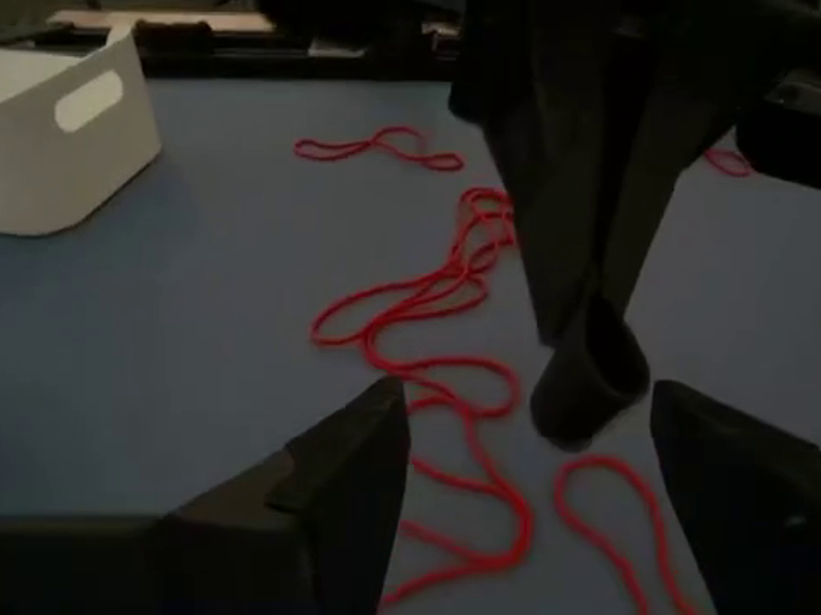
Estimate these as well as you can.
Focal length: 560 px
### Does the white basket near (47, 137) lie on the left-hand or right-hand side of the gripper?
left

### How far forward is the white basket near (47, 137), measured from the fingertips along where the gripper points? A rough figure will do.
~22 centimetres

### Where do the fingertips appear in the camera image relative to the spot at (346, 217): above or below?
below

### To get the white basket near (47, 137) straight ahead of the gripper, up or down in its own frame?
up

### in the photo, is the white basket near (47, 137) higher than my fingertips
yes

